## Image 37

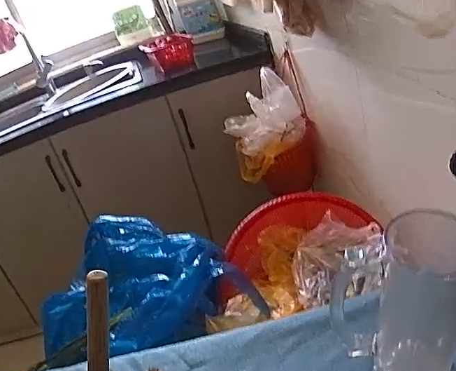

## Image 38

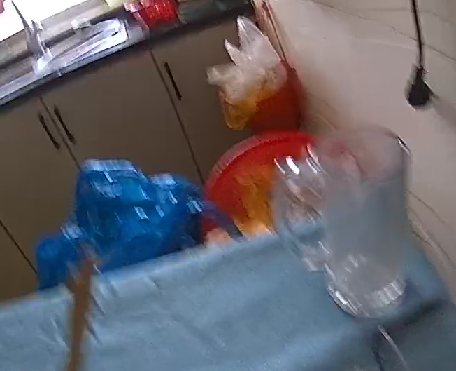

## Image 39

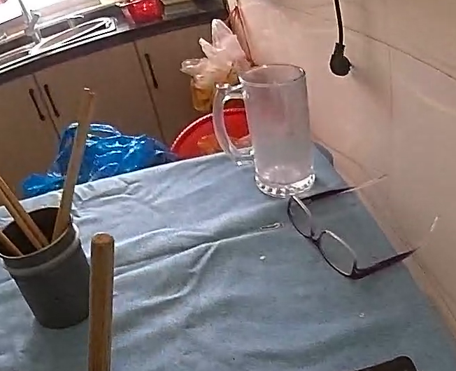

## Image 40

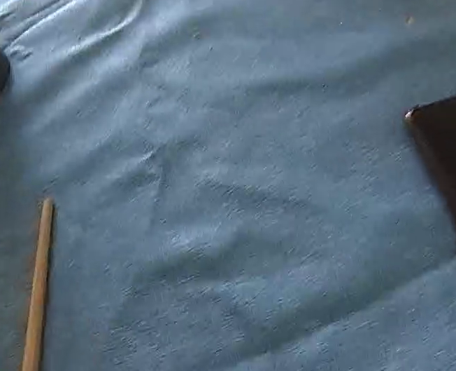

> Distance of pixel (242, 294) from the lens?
7.1 inches
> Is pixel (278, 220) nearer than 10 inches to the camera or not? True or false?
true
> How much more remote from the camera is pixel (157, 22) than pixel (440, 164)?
3.0 inches
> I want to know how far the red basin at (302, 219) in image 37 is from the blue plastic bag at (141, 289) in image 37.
14.3 inches
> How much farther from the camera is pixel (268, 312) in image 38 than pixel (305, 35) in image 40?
6.7 inches
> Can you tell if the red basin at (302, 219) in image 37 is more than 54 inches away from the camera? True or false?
false
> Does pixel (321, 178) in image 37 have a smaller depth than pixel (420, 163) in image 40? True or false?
false
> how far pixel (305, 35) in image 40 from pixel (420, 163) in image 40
3.8 inches
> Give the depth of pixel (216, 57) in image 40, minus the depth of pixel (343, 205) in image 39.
-10.9 inches
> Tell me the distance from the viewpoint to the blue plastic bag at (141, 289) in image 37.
24.8 inches
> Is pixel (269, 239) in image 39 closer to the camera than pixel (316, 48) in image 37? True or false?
true
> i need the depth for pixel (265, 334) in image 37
17.1 inches
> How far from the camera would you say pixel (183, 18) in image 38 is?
50.2 inches
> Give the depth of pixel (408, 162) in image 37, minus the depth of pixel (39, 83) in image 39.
-27.5 inches
